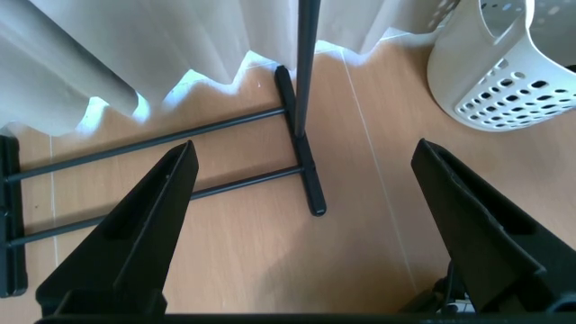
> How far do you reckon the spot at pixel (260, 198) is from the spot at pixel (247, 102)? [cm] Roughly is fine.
The distance is about 27 centimetres.
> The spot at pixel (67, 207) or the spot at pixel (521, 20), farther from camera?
The spot at pixel (67, 207) is deeper.
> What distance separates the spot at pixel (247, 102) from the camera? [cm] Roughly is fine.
The spot at pixel (247, 102) sits about 82 centimetres away.
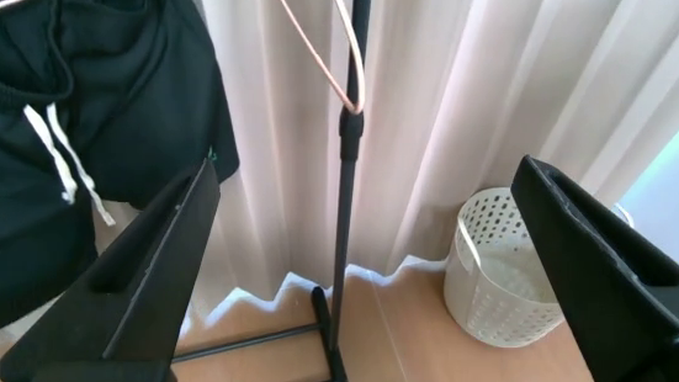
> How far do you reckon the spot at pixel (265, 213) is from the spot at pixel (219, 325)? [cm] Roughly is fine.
The distance is about 46 centimetres.
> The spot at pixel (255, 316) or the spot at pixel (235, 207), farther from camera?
The spot at pixel (255, 316) is deeper.
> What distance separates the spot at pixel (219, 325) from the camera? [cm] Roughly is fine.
The spot at pixel (219, 325) sits about 121 centimetres away.
